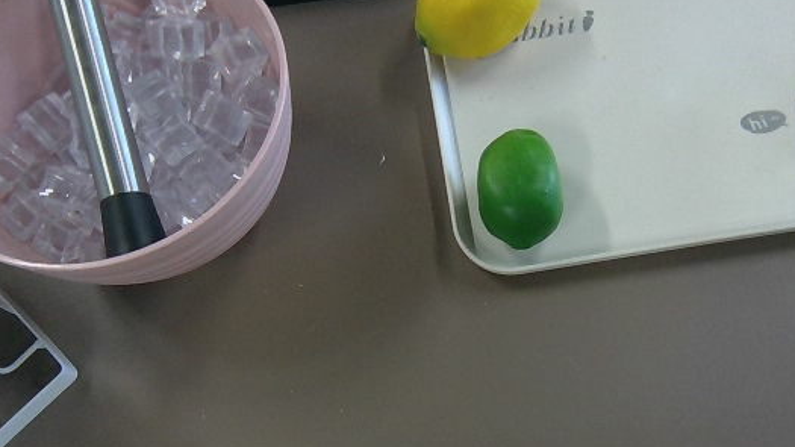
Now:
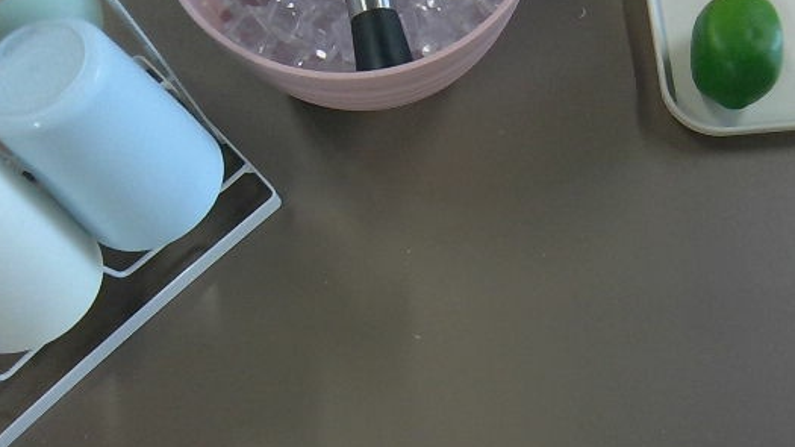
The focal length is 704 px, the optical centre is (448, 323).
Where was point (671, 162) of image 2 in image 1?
[470, 304]
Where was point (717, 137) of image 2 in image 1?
[512, 276]
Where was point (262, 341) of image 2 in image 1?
out of view
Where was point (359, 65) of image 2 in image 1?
[108, 251]
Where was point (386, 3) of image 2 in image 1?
[134, 185]
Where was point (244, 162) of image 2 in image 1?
[36, 338]
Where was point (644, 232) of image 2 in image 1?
[443, 379]
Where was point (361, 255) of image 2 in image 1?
[156, 423]
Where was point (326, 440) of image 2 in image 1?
out of view
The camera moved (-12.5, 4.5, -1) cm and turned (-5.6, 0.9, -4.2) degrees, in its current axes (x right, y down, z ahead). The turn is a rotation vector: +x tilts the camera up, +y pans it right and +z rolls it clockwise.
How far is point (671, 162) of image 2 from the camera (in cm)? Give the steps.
Same point in image 1: (470, 304)
Lens distortion: small
With the camera's turn undone = (470, 304) rotated by (5.6, -0.9, 4.2) degrees = (463, 236)
Parallax in x = 463 − 671 = -208 px
Pixels from centre = 463 − 448 = 15 px
Depth = (focal length × move right − pixels from centre × move ahead) ÷ parallax = (704 × (-12.5) − 15 × (-1)) ÷ (-208) = (-8800 − (-15)) ÷ (-208) = -8785 ÷ (-208) = 42.2 cm
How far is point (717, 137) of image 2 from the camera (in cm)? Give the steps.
Same point in image 1: (512, 276)
Lens distortion: small
With the camera's turn undone = (512, 276) rotated by (5.6, -0.9, 4.2) degrees = (507, 211)
Parallax in x = 507 − 717 = -210 px
Pixels from centre = 507 − 448 = 59 px
Depth = (focal length × move right − pixels from centre × move ahead) ÷ parallax = (704 × (-12.5) − 59 × (-1)) ÷ (-210) = (-8800 − (-59)) ÷ (-210) = -8741 ÷ (-210) = 41.6 cm
